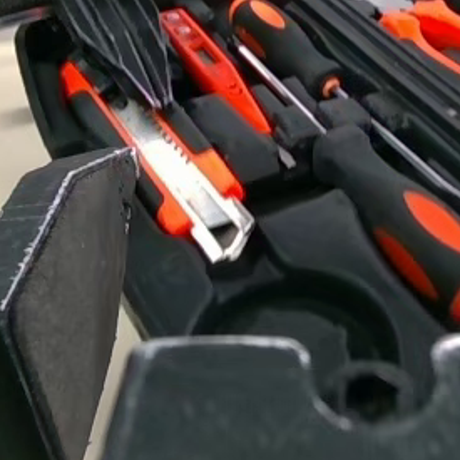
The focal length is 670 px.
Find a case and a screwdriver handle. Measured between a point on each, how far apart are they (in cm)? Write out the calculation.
Case: pixel (311, 280), depth ≈ 20.7 cm
Screwdriver handle: pixel (437, 253), depth ≈ 20.5 cm
Difference across the image ≈ 4.0 cm
Depth difference = 20.7 - 20.5 = 0.2 cm
Distance = √(difference across the image² + depth difference²) = √(4.0² + 0.2²) = 4.0 cm
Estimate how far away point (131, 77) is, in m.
0.253
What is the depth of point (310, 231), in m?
0.218
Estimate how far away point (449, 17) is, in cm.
32.9
